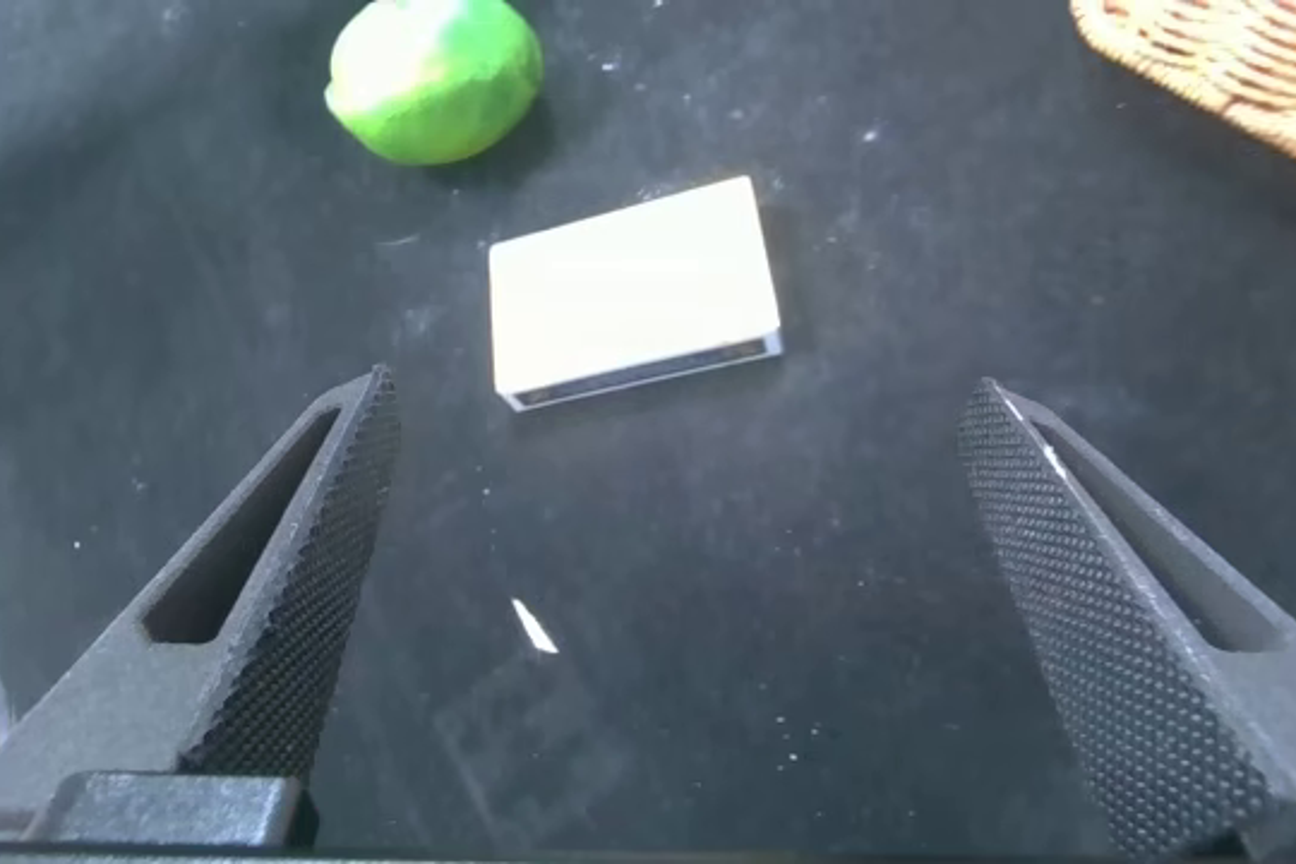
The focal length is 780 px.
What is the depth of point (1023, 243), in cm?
25.0
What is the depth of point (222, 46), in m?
0.413
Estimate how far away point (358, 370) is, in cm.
30.5
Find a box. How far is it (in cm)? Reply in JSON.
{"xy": [634, 289], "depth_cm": 26.5}
